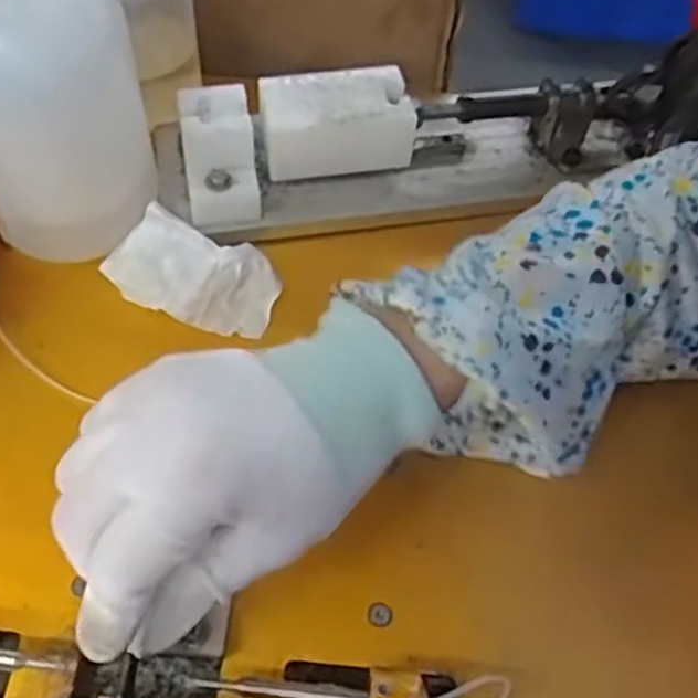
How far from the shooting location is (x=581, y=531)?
345 mm

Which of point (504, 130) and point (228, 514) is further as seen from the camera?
point (504, 130)

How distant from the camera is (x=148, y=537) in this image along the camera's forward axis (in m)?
0.246

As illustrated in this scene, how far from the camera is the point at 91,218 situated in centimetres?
37.5

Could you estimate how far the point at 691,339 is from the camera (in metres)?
0.352

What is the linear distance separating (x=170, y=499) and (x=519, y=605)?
0.487ft

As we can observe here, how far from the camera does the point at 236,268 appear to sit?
15.09 inches

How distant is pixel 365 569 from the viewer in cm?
32.9

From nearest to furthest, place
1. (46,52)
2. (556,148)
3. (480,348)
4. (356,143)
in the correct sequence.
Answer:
(480,348)
(46,52)
(356,143)
(556,148)

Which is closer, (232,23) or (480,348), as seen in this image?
(480,348)

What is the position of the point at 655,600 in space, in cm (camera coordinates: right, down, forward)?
(11.3, 9.2, 32.8)

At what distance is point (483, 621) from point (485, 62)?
52.38 inches

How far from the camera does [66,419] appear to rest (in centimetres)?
35.6

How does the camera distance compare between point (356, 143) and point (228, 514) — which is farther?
point (356, 143)

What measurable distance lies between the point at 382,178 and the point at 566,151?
3.84 inches

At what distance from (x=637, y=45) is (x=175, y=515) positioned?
1529mm

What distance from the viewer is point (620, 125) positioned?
452 mm

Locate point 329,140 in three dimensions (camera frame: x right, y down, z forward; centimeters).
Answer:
(-0.9, -9.8, 39.4)

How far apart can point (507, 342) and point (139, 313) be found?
0.576 feet

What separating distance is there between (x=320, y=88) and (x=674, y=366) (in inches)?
7.95

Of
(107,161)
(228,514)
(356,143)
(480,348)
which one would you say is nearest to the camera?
(228,514)

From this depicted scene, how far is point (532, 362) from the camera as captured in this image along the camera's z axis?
11.64 inches

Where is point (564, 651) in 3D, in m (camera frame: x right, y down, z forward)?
(0.077, 0.107, 0.318)
